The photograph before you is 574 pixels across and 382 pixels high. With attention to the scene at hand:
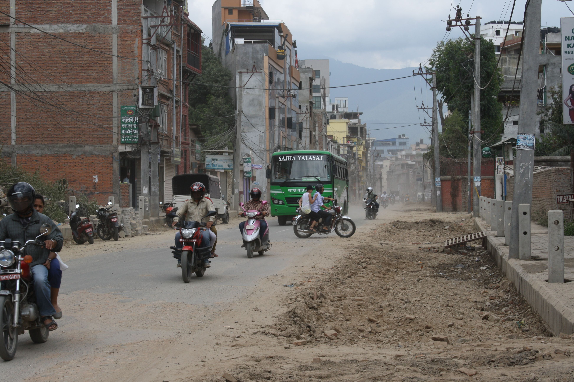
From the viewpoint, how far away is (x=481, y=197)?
1100 inches

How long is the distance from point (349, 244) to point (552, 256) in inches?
345

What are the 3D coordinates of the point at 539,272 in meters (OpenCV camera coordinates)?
(4.00, 1.29, 9.20)

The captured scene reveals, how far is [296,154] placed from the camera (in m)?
27.6

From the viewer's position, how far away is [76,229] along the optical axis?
57.2 feet

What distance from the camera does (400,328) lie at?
7.12 metres

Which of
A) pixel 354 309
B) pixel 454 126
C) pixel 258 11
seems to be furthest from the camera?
pixel 258 11

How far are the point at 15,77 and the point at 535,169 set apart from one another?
1055 inches

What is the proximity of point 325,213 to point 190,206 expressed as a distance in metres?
8.43

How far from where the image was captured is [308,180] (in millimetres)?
26812

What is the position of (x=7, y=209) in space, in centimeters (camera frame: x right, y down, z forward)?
(-746, 48, 1549)

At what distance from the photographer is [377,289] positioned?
1019 cm

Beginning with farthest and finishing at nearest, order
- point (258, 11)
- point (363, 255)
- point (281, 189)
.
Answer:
point (258, 11)
point (281, 189)
point (363, 255)

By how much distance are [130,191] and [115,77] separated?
6.41 meters

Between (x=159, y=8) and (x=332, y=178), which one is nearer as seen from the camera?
(x=332, y=178)

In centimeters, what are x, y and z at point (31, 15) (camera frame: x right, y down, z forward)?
(-1396, -963, 3175)

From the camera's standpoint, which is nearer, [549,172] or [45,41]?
[549,172]

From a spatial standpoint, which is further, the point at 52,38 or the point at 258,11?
the point at 258,11

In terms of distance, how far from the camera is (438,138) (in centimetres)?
5072

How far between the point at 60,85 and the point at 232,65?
28486 millimetres

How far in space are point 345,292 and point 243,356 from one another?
14.9 ft

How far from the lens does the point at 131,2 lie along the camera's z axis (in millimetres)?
31953

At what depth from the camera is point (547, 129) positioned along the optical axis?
39.2m
